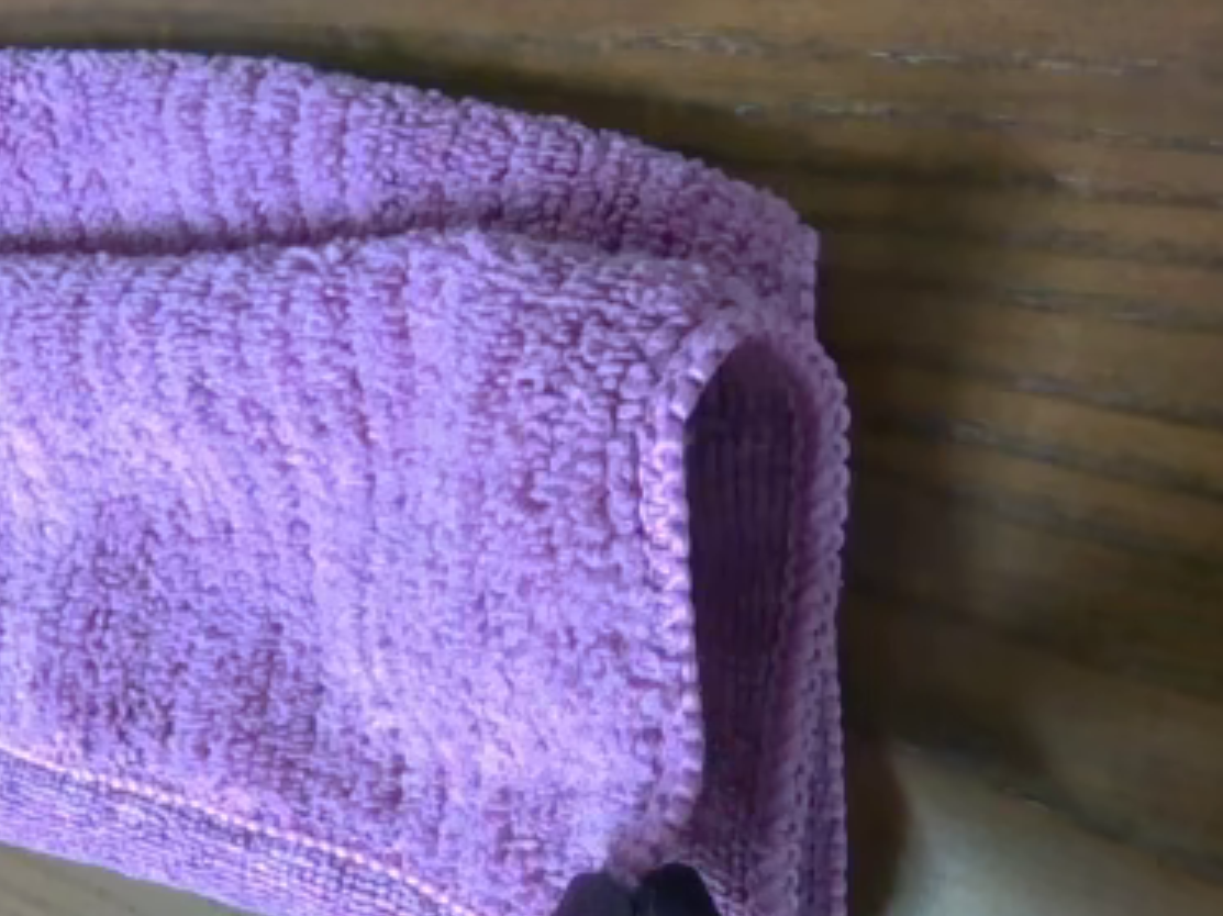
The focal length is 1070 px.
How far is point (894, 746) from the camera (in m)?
0.113
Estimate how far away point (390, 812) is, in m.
0.121
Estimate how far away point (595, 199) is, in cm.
11.2
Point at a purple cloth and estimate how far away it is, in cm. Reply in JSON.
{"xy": [209, 413], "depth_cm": 12.3}
